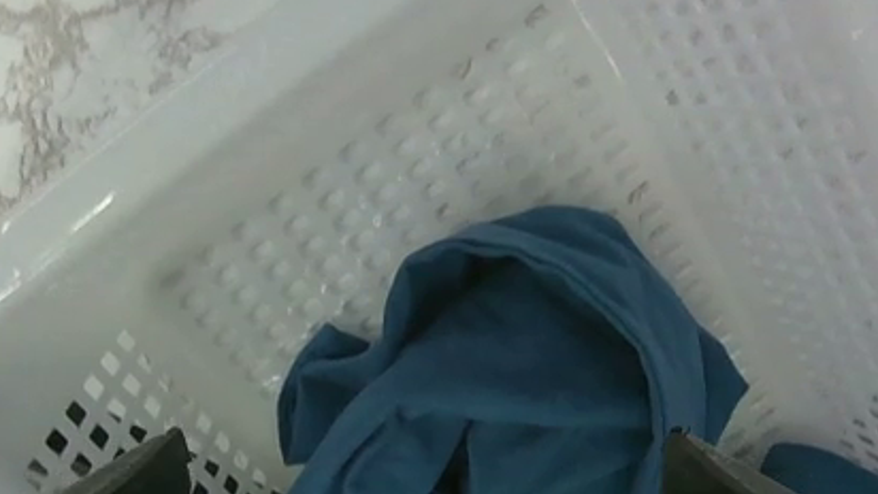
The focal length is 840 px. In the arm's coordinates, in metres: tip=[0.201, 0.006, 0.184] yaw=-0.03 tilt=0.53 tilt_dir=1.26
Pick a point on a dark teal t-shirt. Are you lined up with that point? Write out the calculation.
Dark teal t-shirt: at (501, 471)
Going straight down, the gripper lands at: (347, 237)
Gap right in the image ≈ 0.046 m
Gap up in the image ≈ -0.070 m
Image right, in the arm's axes = (cos(yaw), sin(yaw)) = (cos(-0.03), sin(-0.03)) = (1.000, -0.030)
Image up, in the arm's axes = (-sin(yaw), cos(yaw)) = (0.030, 1.000)
Move = gap right × image right + gap up × image up = 0.046 × (1.000, -0.030) + (-0.070) × (0.030, 1.000) = (0.044, -0.071) m
Goal = tip + move = (0.201, 0.006) + (0.044, -0.071) = (0.245, -0.065) m
Distance to move = √(0.044² + (-0.071)²) = 0.084 m
Lined up (within 0.02 m)? 0.084 ≥ 0.02, so no
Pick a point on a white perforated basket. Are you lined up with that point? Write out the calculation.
White perforated basket: at (13, 320)
Going straight down, the gripper lands at: (347, 237)
Gap right in the image ≈ -0.090 m
Gap up in the image ≈ 0.005 m (measured parallel to the ground, though from here the point appears below the landing spot)
Image right, in the arm's axes = (cos(yaw), sin(yaw)) = (cos(-0.03), sin(-0.03)) = (1.000, -0.030)
Image up, in the arm's axes = (-sin(yaw), cos(yaw)) = (0.030, 1.000)
Move = gap right × image right + gap up × image up = -0.090 × (1.000, -0.030) + 0.005 × (0.030, 1.000) = (-0.090, 0.008) m
Goal = tip + move = (0.201, 0.006) + (-0.090, 0.008) = (0.111, 0.014) m
Distance to move = √((-0.090)² + 0.008²) = 0.090 m
Lined up (within 0.02 m)? 0.090 ≥ 0.02, so no
